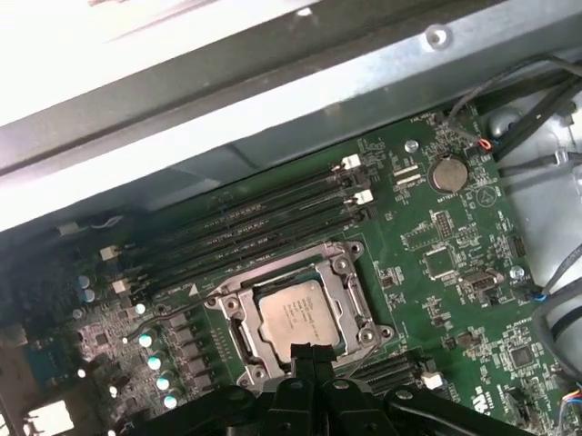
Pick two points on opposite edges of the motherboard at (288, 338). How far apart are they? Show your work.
True size ≈ 28.7 cm
Opposite edges: (69, 411), (526, 259)
Apparent size = √((526 − 69)² + (411 − 259)²) = 482 px
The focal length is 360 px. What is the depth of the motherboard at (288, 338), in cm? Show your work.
Distance from the camera = focal length × true size / apparent size = 360 × 28.7 / 482 = 21.4 cm
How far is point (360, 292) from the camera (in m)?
0.22
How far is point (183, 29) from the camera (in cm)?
23.5
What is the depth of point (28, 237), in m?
0.17
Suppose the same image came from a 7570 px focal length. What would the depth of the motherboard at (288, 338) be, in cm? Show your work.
Distance from the camera = focal length × true size / apparent size = 7570 × 28.7 / 482 = 450.7 cm
